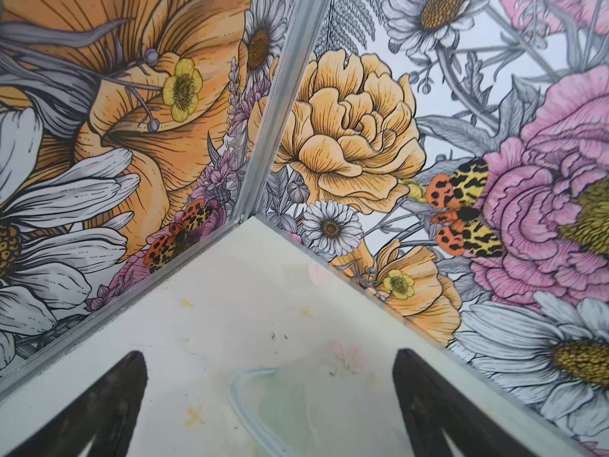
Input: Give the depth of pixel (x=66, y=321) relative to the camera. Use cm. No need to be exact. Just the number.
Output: 30
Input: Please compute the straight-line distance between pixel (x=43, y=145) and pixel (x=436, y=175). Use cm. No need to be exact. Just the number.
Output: 49
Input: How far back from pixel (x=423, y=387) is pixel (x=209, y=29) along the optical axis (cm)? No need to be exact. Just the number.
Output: 18
